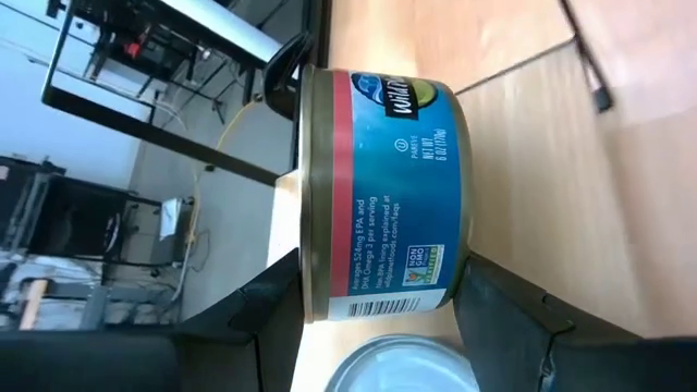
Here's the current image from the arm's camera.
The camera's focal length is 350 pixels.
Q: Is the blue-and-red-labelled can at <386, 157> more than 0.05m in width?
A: No
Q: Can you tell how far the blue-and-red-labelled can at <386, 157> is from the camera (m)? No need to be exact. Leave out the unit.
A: 0.08
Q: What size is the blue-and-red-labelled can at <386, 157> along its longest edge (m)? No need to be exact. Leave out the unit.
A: 0.06
